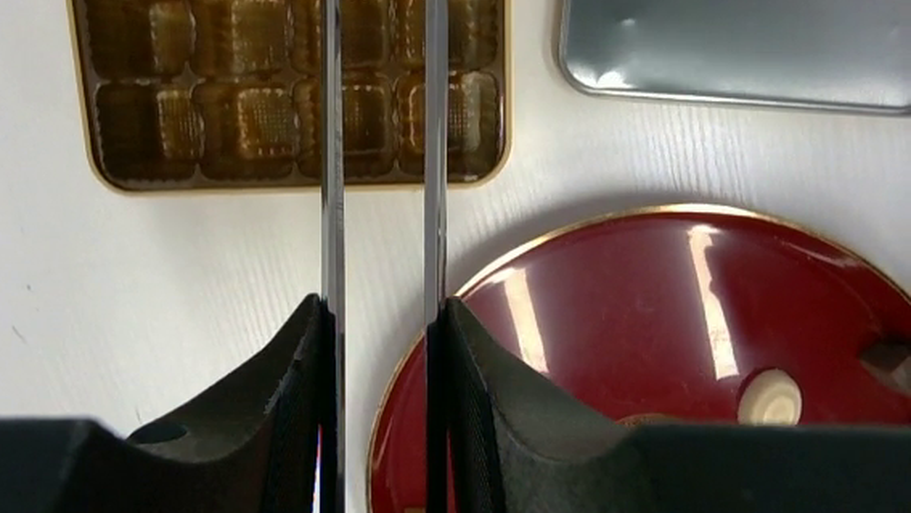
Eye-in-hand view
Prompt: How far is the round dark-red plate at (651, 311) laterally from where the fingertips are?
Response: right: 133 millimeters

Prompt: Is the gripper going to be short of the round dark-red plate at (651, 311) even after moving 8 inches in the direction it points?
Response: no

